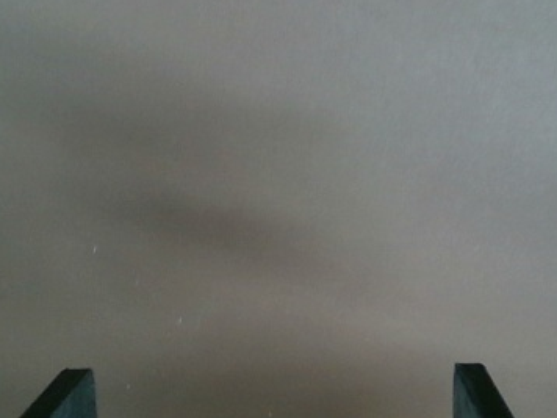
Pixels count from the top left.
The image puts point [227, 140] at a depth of 33.6cm.
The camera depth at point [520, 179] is 33.1cm.
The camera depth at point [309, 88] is 32.6cm.
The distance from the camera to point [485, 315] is 35.1cm.
